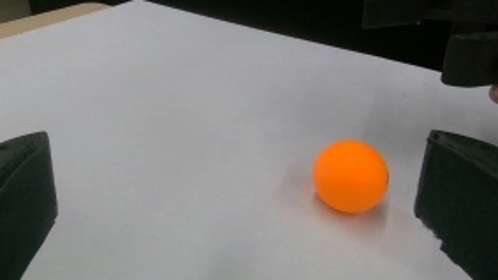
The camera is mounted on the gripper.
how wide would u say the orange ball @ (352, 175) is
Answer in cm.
around 3.8 cm
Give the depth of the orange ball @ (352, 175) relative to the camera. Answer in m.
around 0.199 m
